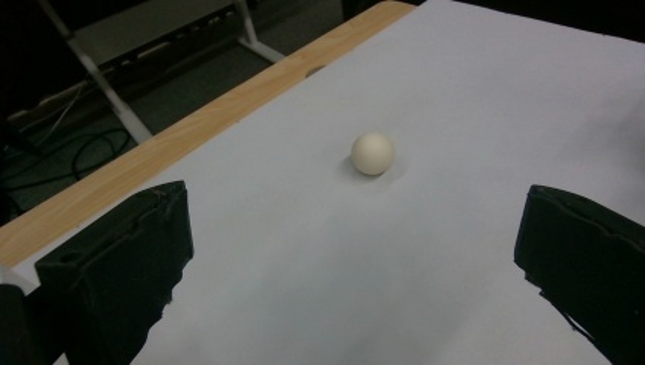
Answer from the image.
estimated depth of point (627,60) (cm): 38.0
depth to point (371,336) (cm): 22.7
point (212,87) depth (from camera) (cm): 167.4
viewer distance to point (530,289) (cm): 23.4
true distance point (371,336) to point (212,87) (cm): 167.2
